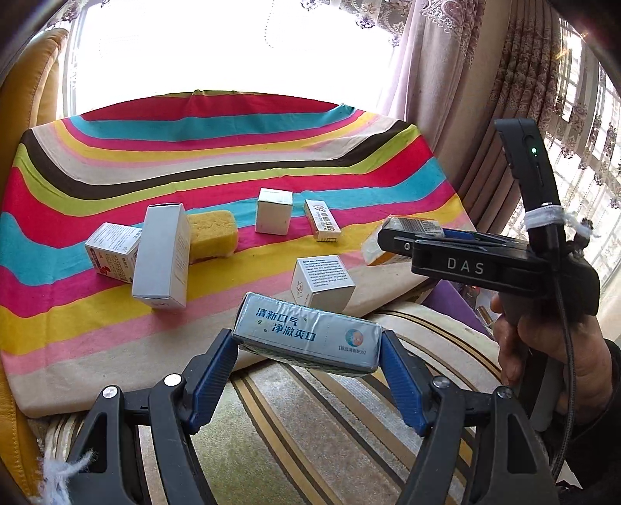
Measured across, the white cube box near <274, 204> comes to 4.0 centimeters.
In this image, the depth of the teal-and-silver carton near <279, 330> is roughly 10.3 centimeters.
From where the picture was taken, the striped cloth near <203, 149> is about 47.4 centimeters away.
